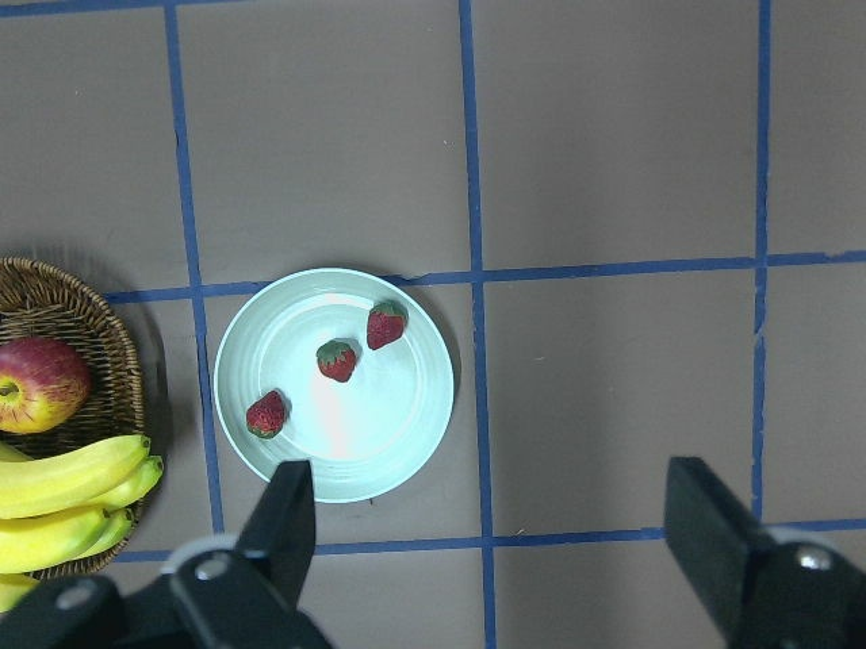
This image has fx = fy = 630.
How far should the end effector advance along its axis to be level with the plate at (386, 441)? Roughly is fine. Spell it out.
Thirty-six centimetres.
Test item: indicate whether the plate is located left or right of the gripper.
Left.
